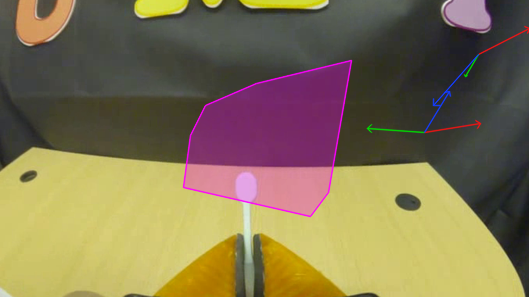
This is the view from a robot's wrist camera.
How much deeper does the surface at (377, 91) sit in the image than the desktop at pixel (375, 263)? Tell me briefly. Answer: Close to 0.117 m.
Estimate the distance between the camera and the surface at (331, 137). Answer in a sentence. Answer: The camera is 0.481 m from the surface at (331, 137).
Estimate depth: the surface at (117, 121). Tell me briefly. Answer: About 0.466 m from the camera.
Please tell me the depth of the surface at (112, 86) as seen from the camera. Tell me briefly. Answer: Roughly 0.422 m.
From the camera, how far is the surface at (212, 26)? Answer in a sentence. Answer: The depth is 0.368 m.
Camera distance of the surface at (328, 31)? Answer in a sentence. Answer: I'd say 0.359 m.
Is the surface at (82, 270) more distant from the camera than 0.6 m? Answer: no
